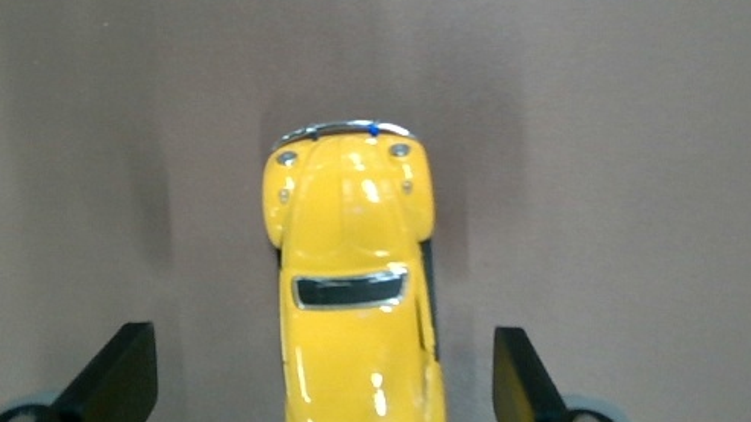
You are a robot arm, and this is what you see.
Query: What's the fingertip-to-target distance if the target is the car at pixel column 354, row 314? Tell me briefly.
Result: That's about 22 mm.
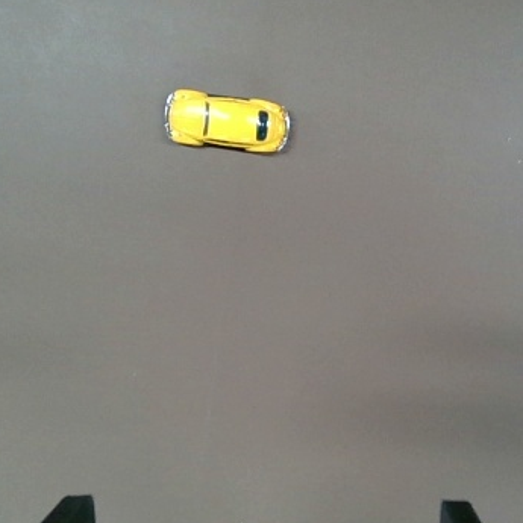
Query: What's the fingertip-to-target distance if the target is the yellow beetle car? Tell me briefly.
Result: That's about 420 mm.
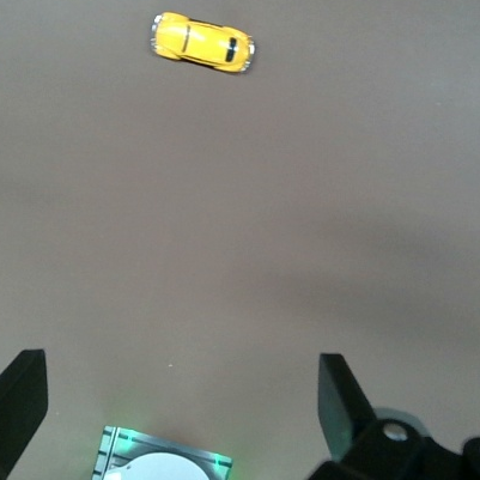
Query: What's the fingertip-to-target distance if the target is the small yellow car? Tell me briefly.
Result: That's about 400 mm.
